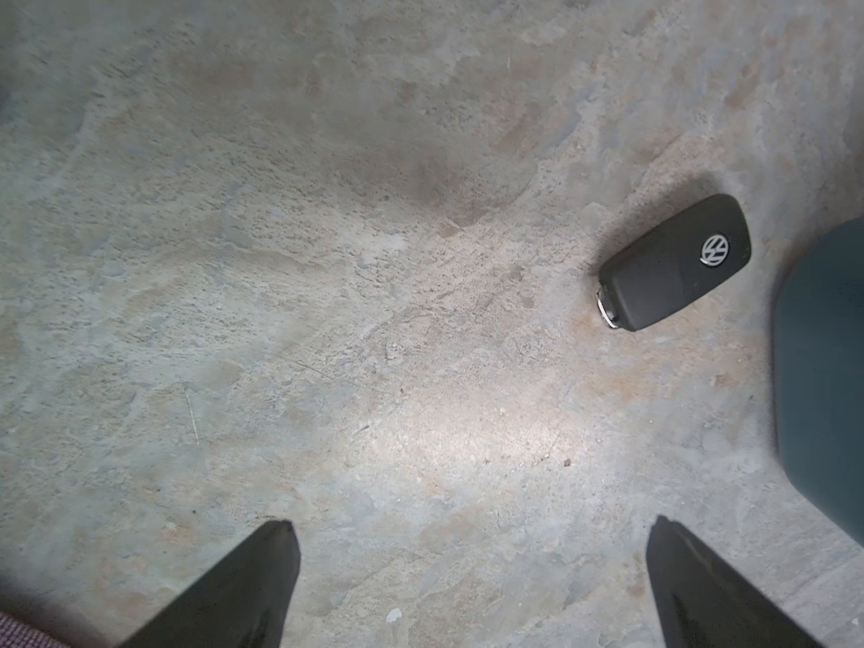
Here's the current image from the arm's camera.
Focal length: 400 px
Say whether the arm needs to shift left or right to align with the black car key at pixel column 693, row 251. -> right
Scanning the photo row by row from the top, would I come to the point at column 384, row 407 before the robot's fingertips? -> yes
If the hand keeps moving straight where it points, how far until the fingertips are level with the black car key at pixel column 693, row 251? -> about 90 millimeters
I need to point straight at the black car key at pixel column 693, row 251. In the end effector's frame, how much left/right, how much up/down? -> 88 millimeters to the right, 36 millimeters up
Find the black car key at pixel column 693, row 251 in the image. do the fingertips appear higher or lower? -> lower
